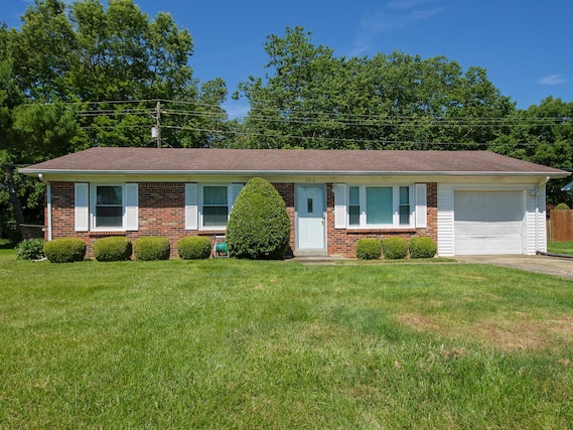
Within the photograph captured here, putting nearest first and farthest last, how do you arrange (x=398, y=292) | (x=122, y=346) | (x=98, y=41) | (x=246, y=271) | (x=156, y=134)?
(x=122, y=346), (x=398, y=292), (x=246, y=271), (x=156, y=134), (x=98, y=41)

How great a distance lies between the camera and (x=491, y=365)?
3416 mm

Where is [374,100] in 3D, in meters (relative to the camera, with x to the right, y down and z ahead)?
(6.78, -8.86, 31.05)

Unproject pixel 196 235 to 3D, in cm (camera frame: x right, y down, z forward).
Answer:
(-272, 61, 1242)

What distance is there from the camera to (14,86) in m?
19.0

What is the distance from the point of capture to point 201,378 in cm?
326

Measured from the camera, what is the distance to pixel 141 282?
765cm

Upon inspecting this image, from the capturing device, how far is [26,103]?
20082mm

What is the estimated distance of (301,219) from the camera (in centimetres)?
1287

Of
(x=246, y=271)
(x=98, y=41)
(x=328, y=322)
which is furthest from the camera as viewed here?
(x=98, y=41)

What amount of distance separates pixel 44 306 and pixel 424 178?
1068 centimetres

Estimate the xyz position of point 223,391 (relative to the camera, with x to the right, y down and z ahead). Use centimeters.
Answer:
(-47, 132, 305)

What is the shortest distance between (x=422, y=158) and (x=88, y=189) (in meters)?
11.3

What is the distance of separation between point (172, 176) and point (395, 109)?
26.0 meters

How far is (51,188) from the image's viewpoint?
39.8ft

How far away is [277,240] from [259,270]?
7.28 feet

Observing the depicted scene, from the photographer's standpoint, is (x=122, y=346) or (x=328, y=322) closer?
(x=122, y=346)

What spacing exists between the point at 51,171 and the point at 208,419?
1104 cm

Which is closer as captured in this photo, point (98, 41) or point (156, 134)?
point (156, 134)

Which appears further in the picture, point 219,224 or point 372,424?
point 219,224

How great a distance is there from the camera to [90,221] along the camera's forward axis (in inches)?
483

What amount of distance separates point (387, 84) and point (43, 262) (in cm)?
2969

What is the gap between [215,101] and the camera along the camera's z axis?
3919cm
